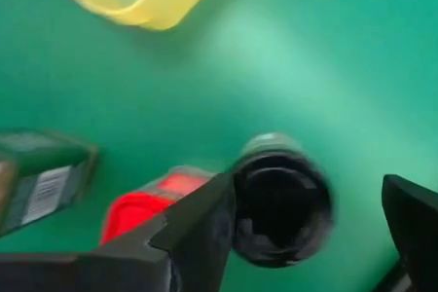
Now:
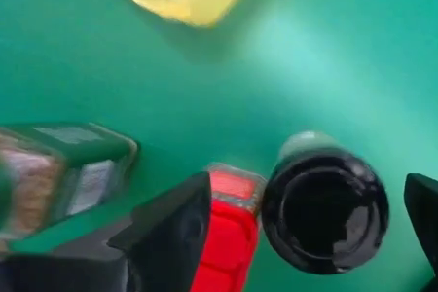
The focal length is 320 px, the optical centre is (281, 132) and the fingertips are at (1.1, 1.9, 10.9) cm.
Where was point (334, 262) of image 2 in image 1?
[289, 256]
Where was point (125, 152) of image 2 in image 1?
[83, 158]
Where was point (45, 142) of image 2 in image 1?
out of view
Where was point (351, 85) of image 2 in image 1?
[313, 87]
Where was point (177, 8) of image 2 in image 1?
[134, 11]
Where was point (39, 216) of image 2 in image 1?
out of view
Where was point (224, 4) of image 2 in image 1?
[184, 7]
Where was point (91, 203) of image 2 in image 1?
[48, 210]
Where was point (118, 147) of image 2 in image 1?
[76, 153]
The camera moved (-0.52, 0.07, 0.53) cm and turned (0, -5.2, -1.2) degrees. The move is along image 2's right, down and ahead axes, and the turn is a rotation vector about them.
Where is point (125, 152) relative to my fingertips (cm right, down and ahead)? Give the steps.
Same point in image 1: (83, 158)
Lens distortion: small
Without the rotation = (83, 158) rotated by (0, 5.2, 1.2) degrees = (121, 153)
Shift in x = 121 - 125 = -4 px, too small to triangulate
Depth by eye ≈ 20.4 cm
Right of the camera = (x - centre x) × depth / focal length = (125 - 281) × 20.4 / 320 = -9.9 cm
Down from the camera = (y - centre y) × depth / focal length = (152 - 132) × 20.4 / 320 = 1.3 cm
Offset = (right, down, depth) - fingertips = (-9.9, 1.3, 20.4) - (1.1, 1.9, 10.9) = (-11.0, -0.6, 9.5) cm
Between the fingers? no
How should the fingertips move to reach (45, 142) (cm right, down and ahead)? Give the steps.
Same point in image 1: out of view, so can't triangulate
Depth by eye ≈ 15.0 cm
Right of the camera = (x - centre x) × depth / focal length = (45 - 281) × 15.0 / 320 = -11.1 cm
Down from the camera = (y - centre y) × depth / focal length = (142 - 132) × 15.0 / 320 = 0.5 cm
Offset = (right, down, depth) - fingertips = (-11.1, 0.5, 15.0) - (1.1, 1.9, 10.9) = (-12.2, -1.4, 4.1) cm
Between the fingers? no
